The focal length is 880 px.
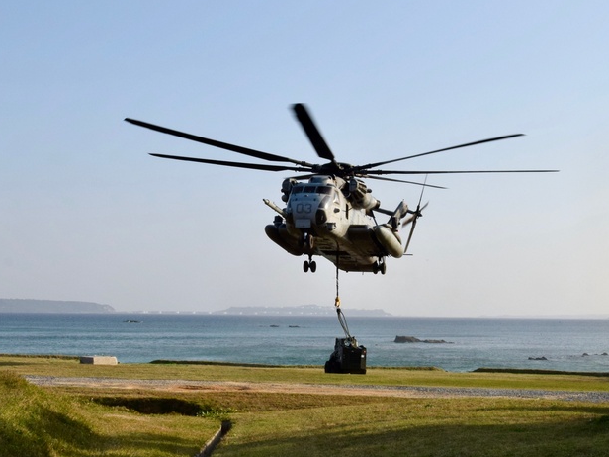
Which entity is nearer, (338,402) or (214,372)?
(338,402)

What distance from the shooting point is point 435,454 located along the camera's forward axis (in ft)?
50.6

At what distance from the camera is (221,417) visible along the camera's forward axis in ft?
85.6

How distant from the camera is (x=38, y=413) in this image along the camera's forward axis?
18881mm

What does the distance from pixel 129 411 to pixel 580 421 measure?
13941 mm

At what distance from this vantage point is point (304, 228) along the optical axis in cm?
2463

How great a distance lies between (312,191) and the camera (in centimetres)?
2493

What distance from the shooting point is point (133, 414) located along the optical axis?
25.8m

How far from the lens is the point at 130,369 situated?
4109 cm

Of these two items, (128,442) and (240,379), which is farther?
(240,379)

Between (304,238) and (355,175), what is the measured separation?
2726 millimetres

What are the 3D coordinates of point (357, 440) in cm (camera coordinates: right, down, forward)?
(110, 441, 1840)

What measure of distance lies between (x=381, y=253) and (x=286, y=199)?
150 inches

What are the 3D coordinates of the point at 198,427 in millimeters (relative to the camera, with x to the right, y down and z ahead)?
(-2888, 5419, 24150)

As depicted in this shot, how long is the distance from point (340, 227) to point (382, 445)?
30.2ft

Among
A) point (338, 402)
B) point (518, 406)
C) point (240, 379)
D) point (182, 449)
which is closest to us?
point (182, 449)

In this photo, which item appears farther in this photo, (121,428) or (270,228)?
(270,228)

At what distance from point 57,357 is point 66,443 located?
37355 mm

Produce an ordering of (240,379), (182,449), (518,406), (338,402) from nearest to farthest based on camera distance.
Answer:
(182,449)
(518,406)
(338,402)
(240,379)

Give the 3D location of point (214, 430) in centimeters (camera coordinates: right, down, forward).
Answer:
(-244, 545, 2392)

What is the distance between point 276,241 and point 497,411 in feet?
27.8

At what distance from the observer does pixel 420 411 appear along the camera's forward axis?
75.2 feet

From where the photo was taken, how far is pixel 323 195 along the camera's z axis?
24.8 meters
